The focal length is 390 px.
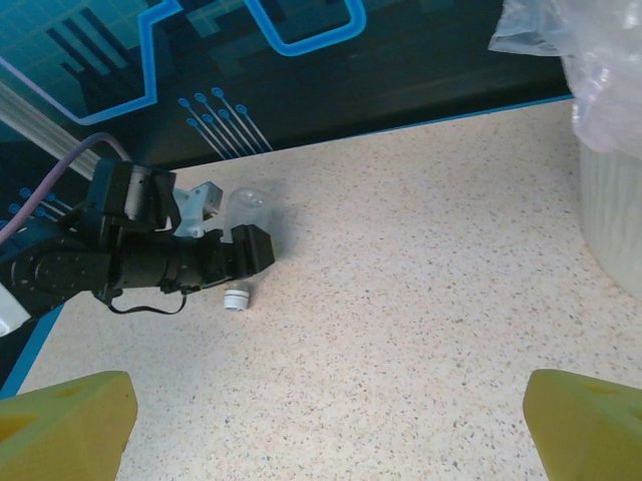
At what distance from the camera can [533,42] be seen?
219mm

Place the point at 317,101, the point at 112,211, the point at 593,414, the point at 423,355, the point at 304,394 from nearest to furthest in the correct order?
the point at 593,414, the point at 112,211, the point at 423,355, the point at 304,394, the point at 317,101

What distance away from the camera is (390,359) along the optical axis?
1.322ft

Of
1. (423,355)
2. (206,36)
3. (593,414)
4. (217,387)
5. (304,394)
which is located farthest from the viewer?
(206,36)

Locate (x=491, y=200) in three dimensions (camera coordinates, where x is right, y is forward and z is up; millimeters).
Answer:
(190, 441, 49)

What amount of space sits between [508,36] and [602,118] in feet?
0.24

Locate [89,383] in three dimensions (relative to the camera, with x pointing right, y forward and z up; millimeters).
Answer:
(-49, 82, -29)

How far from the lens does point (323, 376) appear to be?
0.43 meters

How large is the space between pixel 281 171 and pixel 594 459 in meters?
0.59

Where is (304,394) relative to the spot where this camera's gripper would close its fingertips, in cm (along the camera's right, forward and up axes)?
(-2.1, 33.2, -12.8)

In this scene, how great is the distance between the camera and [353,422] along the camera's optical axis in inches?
15.26

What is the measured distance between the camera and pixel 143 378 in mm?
541

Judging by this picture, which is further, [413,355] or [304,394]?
[304,394]

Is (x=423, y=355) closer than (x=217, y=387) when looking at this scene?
Yes

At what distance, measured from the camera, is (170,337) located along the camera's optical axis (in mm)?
558

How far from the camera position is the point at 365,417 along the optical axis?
0.38 meters

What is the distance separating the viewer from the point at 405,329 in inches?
16.22

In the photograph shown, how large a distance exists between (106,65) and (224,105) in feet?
0.61

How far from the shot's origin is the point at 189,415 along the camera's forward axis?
18.79 inches

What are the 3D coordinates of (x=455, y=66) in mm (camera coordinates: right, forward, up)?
(165, 481, 220)

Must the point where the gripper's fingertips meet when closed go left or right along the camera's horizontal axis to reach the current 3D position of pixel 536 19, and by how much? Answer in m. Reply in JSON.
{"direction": "right", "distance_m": 0.119}

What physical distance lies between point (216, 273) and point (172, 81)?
0.34 meters

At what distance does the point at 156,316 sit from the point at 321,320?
0.28 metres

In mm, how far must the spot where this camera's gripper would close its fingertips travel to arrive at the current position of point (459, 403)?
309

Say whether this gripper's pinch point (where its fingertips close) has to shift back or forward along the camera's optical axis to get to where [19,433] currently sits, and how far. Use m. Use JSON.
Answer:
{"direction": "back", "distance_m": 0.028}

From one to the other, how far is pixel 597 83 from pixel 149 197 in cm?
34.9

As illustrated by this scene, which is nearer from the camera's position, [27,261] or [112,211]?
[27,261]
